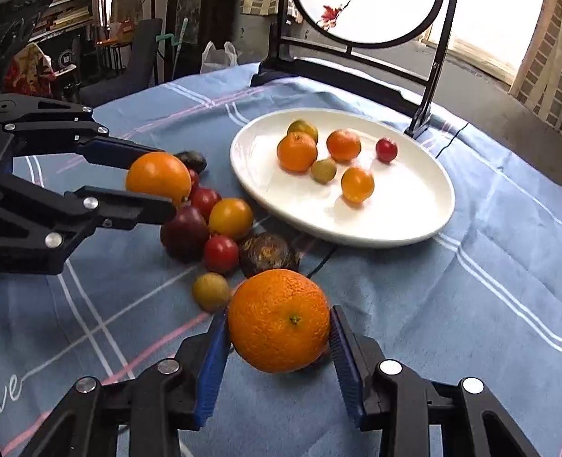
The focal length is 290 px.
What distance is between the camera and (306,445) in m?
0.13

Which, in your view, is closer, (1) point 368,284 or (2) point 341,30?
(1) point 368,284

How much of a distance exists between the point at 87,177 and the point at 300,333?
1.071 feet

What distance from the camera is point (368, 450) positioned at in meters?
0.13

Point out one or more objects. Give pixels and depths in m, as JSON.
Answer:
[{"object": "small yellow-green fruit", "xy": [211, 292], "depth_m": 0.185}, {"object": "white plate", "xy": [417, 207], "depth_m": 0.290}, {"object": "dark plum", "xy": [183, 232], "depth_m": 0.210}, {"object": "yellow tomato", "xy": [231, 218], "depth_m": 0.226}, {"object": "brown fruit", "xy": [268, 253], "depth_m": 0.211}]

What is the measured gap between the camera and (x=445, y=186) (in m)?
0.29

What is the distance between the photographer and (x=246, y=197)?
0.29 metres

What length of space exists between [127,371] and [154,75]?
237.6cm

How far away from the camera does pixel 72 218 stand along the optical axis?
9.6 centimetres

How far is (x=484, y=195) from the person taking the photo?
0.35 metres

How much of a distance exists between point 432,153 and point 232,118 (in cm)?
32.9

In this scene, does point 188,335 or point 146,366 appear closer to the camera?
point 146,366

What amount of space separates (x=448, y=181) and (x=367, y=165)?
0.10 meters

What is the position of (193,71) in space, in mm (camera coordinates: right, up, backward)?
(-527, 964, -1495)

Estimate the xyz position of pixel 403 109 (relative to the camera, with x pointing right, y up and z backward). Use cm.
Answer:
(21.8, 21.6, -44.7)

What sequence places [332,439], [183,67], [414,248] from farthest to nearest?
[183,67], [414,248], [332,439]

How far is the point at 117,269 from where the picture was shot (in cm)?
20.7

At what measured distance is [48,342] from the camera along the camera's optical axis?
0.15 meters
